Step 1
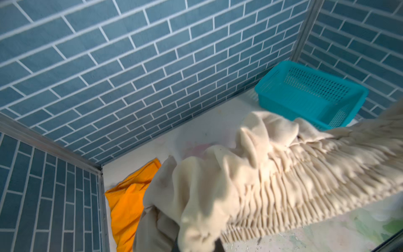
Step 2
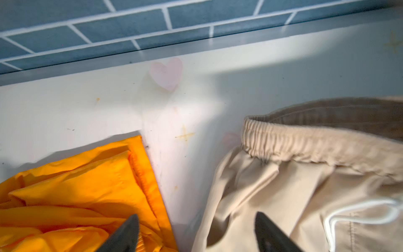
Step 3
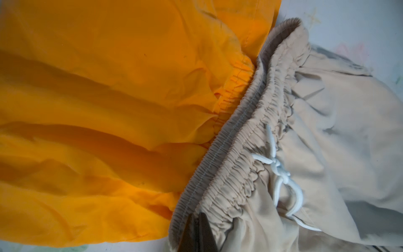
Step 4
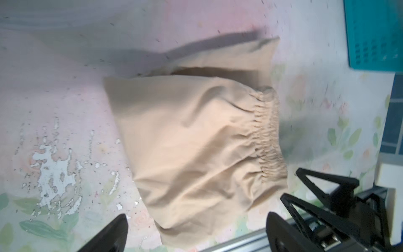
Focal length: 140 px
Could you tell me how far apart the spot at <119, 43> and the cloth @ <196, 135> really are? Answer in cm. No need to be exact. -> 16cm
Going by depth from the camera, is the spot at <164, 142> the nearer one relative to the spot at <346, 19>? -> Yes
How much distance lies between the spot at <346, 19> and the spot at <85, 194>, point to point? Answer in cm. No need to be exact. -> 60cm
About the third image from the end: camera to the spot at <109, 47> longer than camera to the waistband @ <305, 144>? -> Yes
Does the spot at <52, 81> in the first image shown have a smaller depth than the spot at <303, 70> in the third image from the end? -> No
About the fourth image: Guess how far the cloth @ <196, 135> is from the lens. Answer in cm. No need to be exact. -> 20cm
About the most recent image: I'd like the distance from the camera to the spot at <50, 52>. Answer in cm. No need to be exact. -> 18cm
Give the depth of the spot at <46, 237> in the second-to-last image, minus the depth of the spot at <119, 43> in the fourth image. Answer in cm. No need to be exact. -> -7cm
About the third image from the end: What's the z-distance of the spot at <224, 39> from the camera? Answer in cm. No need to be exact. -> 23cm
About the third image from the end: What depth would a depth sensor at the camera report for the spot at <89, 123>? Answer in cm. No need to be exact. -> 23cm
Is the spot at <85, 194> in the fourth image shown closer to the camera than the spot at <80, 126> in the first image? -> Yes
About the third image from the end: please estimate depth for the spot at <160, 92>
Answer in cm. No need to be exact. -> 22cm
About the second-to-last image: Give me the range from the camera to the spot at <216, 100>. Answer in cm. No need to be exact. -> 15cm
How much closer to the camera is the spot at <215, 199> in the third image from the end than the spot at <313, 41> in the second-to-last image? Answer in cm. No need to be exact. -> 4cm
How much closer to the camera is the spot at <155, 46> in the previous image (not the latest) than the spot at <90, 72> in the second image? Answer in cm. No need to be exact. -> 9cm
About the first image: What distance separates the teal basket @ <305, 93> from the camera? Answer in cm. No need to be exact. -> 75cm
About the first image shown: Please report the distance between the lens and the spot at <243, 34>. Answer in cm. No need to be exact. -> 57cm
